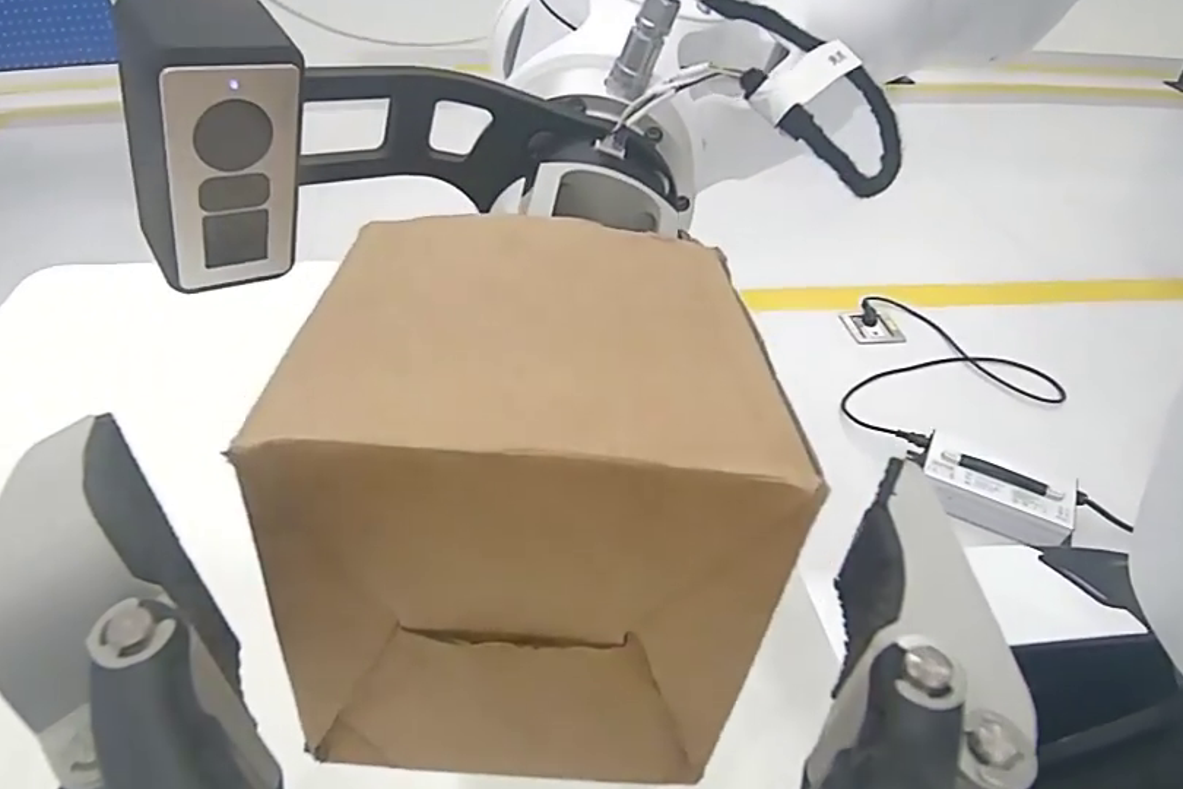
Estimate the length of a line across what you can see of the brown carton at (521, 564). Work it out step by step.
True size: about 11.0 cm
Endpoints: (510, 773), (541, 219)
Size in the image = sqrt((541 - 510)^2 + (773 - 219)^2) = 555 px
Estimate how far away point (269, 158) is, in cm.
17.0
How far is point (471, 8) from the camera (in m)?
2.693
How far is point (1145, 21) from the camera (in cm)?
279.7
